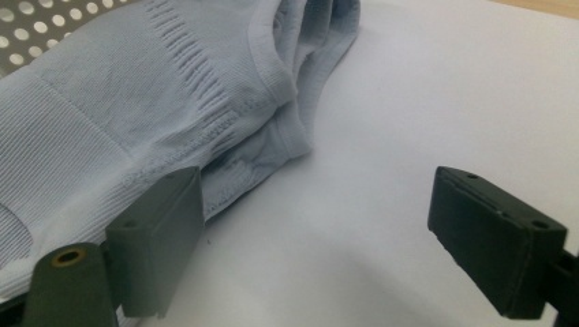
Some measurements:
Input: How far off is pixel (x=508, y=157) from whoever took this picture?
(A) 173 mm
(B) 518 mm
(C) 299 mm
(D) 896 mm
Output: A
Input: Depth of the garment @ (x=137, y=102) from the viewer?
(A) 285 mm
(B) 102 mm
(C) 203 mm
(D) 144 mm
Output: D
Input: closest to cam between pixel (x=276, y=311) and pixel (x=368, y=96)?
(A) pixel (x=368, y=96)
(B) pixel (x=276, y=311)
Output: B
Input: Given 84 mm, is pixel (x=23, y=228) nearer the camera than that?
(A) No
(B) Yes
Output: A
